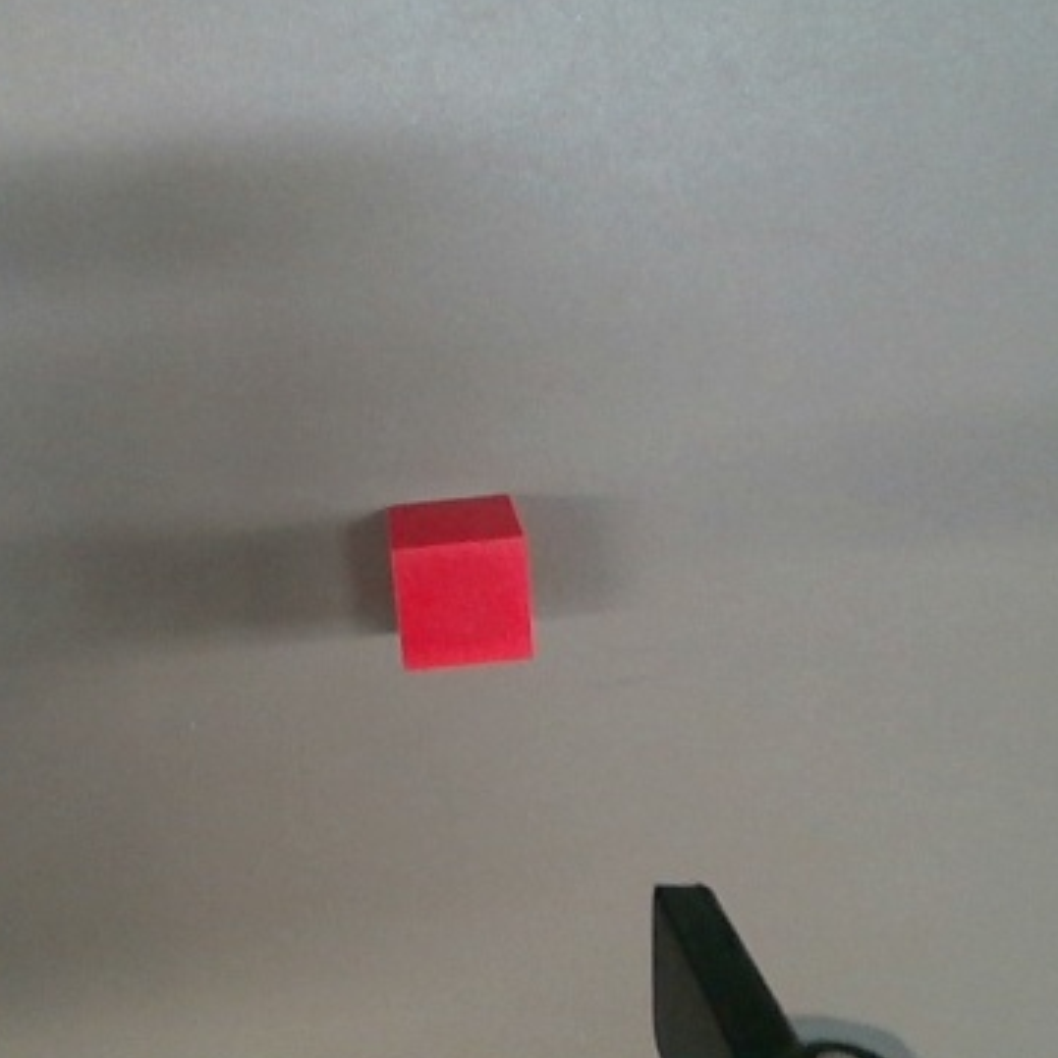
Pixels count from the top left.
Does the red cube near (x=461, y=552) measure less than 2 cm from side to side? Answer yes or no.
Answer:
no
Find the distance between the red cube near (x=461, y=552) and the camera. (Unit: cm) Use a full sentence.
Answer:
Looking through the camera, the red cube near (x=461, y=552) is about 29.8 cm away.
